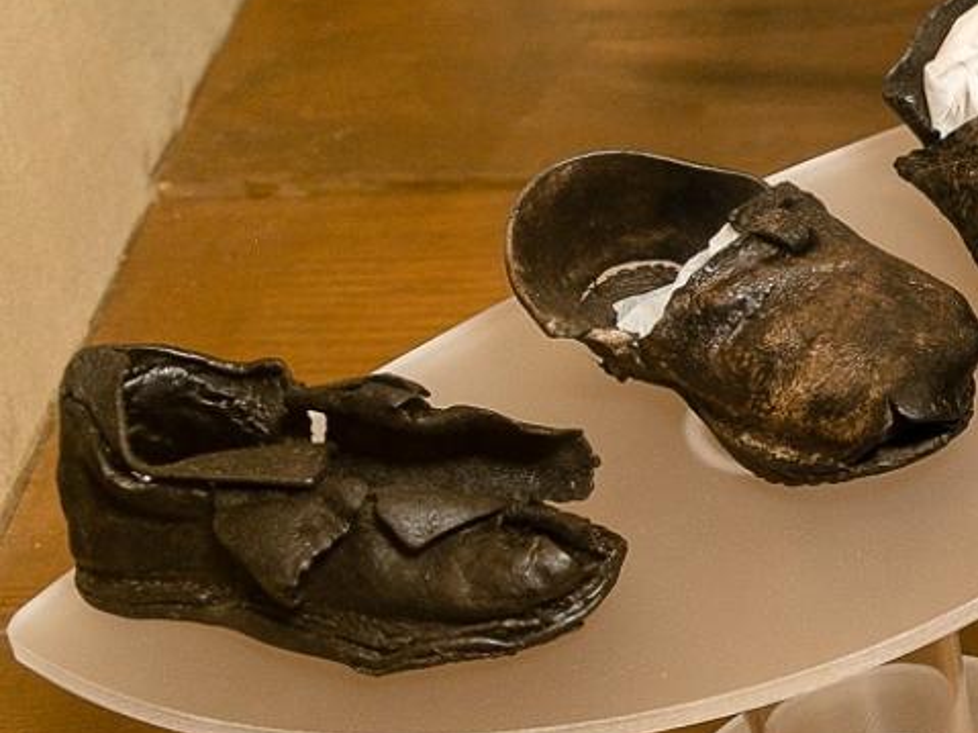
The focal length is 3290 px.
Depth of the black leather shoe at [321, 509] from the viewer? -> Somewhere near 1.3m.
Depth of the clear acrylic pedestal at [723, 538] from the viewer? -> Somewhere near 1.3m.
Work out how long the black leather shoe at [321, 509] is. -> Estimated 0.2m.
